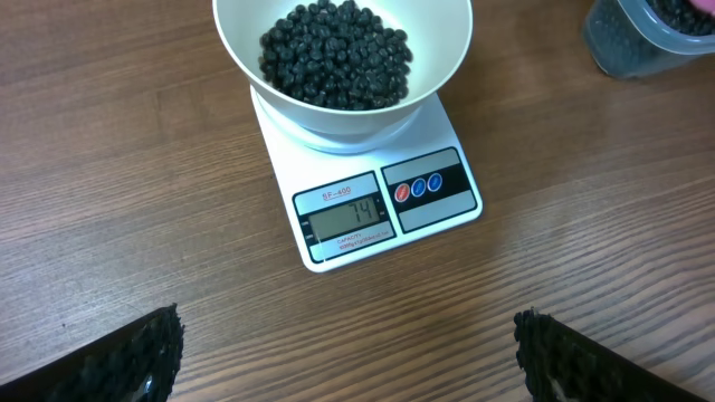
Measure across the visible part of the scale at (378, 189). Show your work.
True size: about 15.0 cm
Edges: (278, 182), (451, 127)
Size in the image = sqrt((451 - 278)^2 + (182 - 127)^2) = 182 px
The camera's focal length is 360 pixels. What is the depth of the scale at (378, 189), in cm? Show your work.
Distance = focal length * true size / size in the image = 360 * 15.0 / 182 = 29.7 cm
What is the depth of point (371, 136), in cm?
26.9
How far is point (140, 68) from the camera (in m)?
0.317
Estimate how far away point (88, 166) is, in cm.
28.8
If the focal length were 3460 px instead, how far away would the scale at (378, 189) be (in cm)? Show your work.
Distance = focal length * true size / size in the image = 3460 * 15.0 / 182 = 285.2 cm
